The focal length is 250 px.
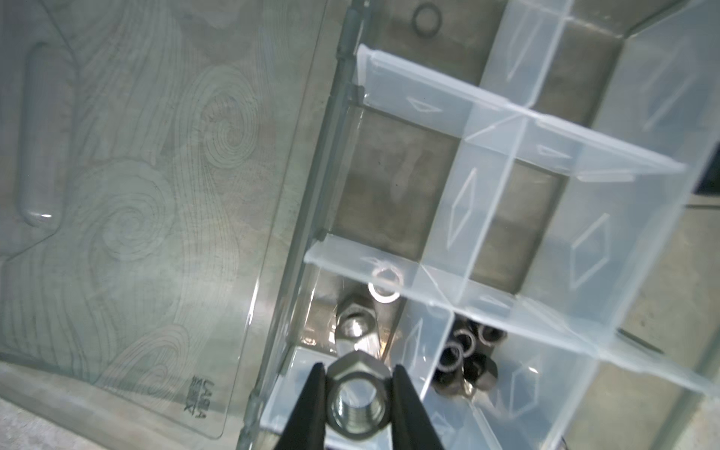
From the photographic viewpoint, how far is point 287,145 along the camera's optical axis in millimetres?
148

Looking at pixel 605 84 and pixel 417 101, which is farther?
pixel 605 84

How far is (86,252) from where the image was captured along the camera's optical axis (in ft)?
0.523

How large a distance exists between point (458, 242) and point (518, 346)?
0.267 ft

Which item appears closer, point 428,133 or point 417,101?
point 417,101

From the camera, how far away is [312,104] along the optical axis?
0.472 feet

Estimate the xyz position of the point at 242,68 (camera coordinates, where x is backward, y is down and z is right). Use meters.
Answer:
(-0.142, -0.085, -0.063)

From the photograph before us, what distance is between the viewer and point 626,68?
13.0cm

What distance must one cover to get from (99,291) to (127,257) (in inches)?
1.21

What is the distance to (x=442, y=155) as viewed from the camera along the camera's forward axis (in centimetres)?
14.7

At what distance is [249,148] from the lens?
14.8cm

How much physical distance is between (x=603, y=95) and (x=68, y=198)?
31.7cm

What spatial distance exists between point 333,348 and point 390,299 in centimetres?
5.0

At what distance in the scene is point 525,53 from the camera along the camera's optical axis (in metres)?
0.100

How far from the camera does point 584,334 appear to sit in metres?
0.111

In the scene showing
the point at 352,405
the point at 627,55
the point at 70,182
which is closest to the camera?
the point at 352,405

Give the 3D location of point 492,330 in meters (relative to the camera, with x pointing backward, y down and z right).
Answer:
(-0.158, 0.059, 0.085)
